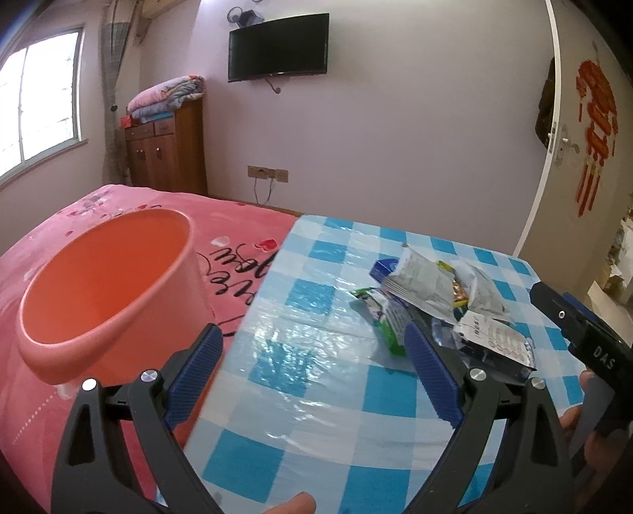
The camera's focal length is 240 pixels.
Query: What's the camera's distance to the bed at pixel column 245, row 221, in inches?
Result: Depth: 27.4 in.
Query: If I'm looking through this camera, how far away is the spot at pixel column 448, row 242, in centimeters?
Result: 47.0 cm or so.
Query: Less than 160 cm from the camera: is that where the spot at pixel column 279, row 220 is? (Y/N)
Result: Y
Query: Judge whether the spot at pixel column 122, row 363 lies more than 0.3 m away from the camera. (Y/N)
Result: N
